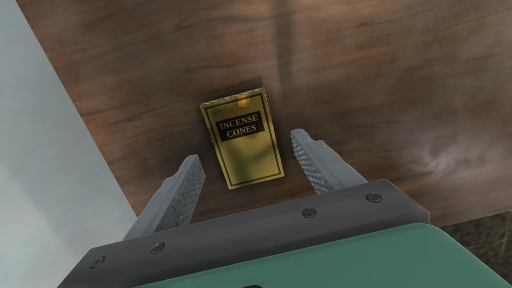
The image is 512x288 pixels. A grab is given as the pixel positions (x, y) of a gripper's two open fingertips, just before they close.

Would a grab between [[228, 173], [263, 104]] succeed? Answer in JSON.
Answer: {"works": false, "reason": "too_narrow"}

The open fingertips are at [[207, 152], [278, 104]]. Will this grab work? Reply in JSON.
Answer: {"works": true}

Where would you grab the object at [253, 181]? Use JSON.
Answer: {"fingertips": [[206, 150], [284, 130]]}

